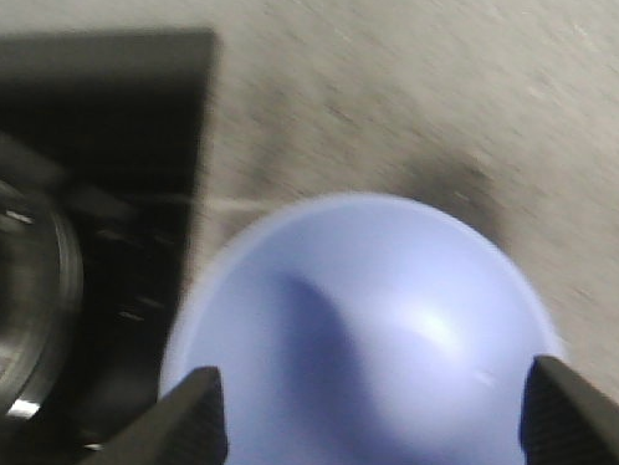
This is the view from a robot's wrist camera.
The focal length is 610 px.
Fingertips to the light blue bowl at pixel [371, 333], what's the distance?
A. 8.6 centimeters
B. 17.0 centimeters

B.

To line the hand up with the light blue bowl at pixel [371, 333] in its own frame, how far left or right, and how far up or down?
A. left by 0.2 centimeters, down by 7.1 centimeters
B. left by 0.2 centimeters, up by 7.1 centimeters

A.

